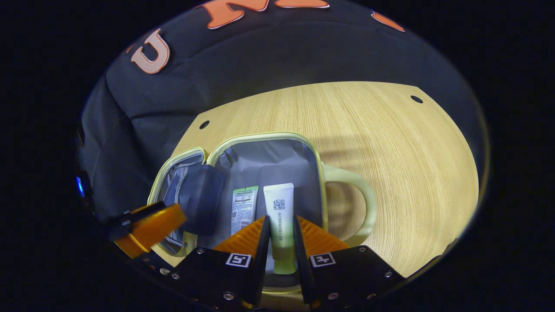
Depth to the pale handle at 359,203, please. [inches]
7.8 in
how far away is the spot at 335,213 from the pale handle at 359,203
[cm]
4.8 cm
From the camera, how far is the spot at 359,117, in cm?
30.4 cm
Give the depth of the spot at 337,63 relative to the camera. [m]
0.311 m
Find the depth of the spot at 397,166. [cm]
20.5 cm
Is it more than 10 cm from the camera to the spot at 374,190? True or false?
true
